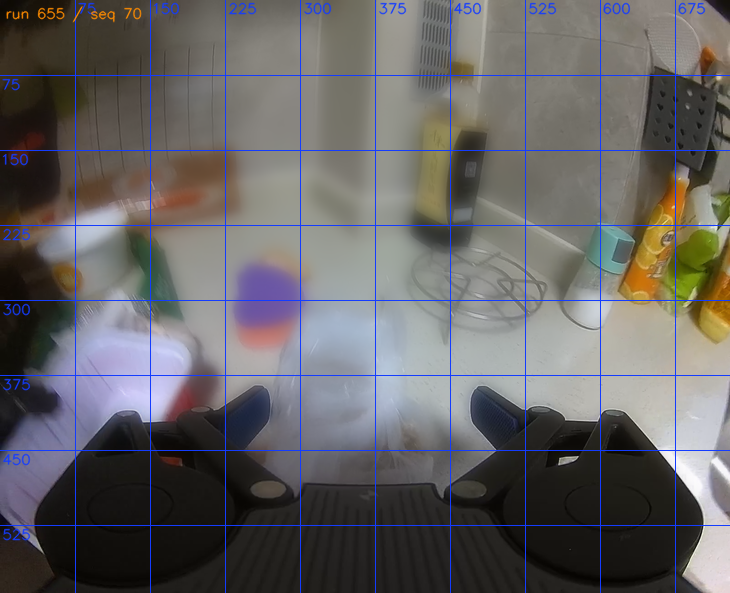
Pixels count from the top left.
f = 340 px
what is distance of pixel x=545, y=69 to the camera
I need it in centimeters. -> 33.4
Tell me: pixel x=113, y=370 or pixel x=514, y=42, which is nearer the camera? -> pixel x=113, y=370
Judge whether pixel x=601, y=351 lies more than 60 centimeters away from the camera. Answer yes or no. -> no
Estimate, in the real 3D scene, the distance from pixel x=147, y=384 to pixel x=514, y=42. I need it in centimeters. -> 60.9
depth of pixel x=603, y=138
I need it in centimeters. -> 30.9
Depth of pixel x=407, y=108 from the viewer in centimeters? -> 41.7
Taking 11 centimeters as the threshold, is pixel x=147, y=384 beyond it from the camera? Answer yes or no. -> yes
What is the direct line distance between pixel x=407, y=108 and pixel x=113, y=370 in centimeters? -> 46.9
